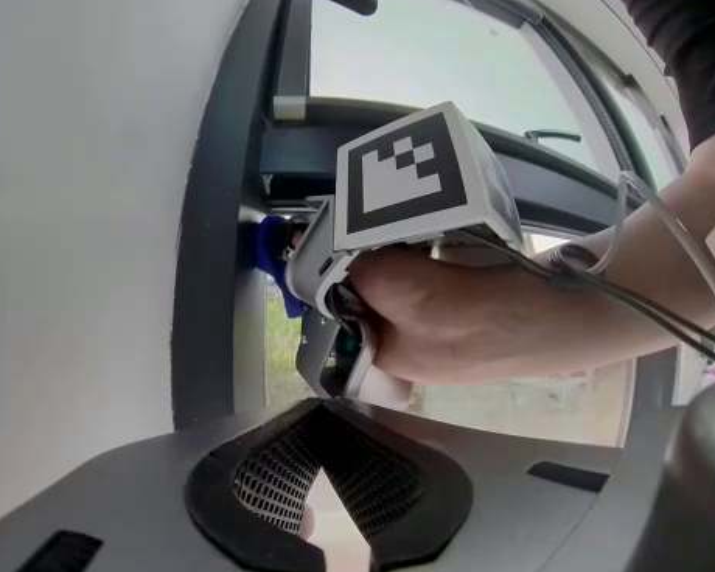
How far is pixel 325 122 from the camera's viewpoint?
222mm

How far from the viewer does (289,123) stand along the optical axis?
21.0 centimetres

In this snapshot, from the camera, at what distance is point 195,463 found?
0.151 ft

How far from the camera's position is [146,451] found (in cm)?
4.4

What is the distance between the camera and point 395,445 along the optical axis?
0.221 feet

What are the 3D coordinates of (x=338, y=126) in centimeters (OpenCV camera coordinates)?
(-1.6, -17.3, 22.5)

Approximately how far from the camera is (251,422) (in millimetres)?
77

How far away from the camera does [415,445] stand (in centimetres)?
6.7

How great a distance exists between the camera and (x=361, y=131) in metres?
0.230

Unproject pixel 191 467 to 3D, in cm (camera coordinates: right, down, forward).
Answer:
(-4.3, 5.0, 4.4)

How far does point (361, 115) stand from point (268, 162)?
12.1cm

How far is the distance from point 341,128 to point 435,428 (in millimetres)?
270

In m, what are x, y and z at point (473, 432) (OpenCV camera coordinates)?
(0.041, 0.050, 0.071)

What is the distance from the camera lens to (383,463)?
0.220 feet
